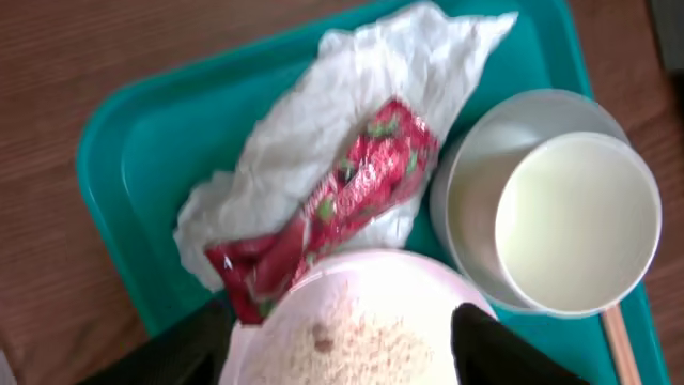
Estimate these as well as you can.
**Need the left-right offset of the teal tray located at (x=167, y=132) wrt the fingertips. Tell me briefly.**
Close to 9.9 centimetres left.

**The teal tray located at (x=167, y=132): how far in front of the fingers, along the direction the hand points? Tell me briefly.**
That'd be 12.1 centimetres.

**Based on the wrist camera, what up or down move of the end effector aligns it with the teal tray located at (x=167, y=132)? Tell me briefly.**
Move 1.7 centimetres up.

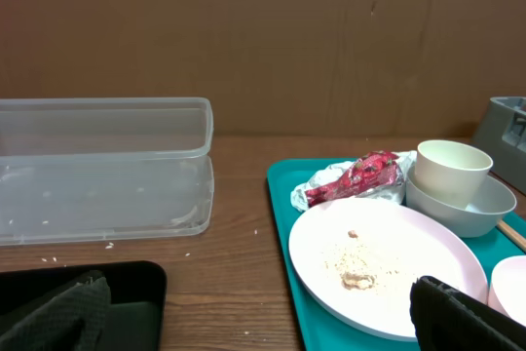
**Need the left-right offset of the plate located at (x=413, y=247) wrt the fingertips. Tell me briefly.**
Close to 16.7 centimetres right.

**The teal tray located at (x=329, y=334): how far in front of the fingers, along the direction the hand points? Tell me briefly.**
That'd be 10.7 centimetres.

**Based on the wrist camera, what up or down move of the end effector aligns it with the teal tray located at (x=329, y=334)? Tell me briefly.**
Move 16.2 centimetres down.

